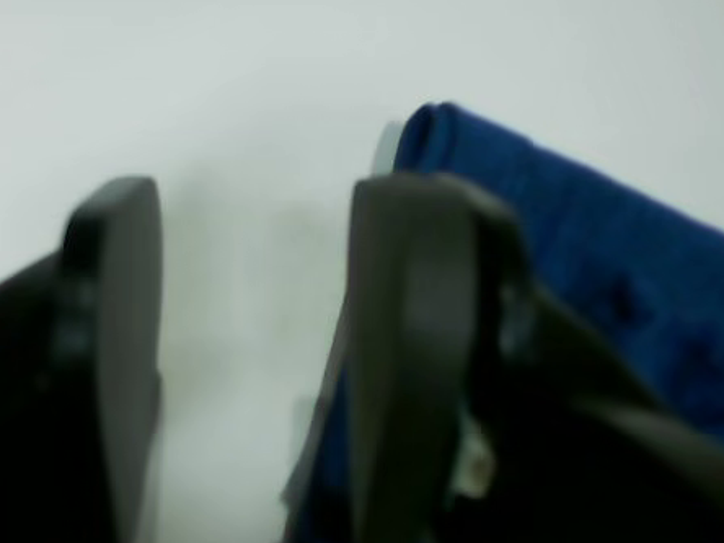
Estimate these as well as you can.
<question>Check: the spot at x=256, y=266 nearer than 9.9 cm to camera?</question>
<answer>No</answer>
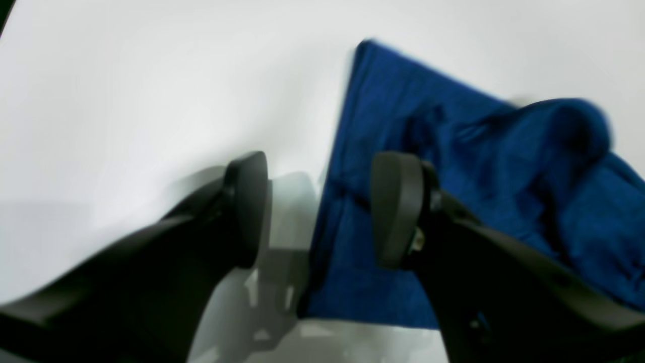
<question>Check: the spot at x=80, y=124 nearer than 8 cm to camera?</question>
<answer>No</answer>
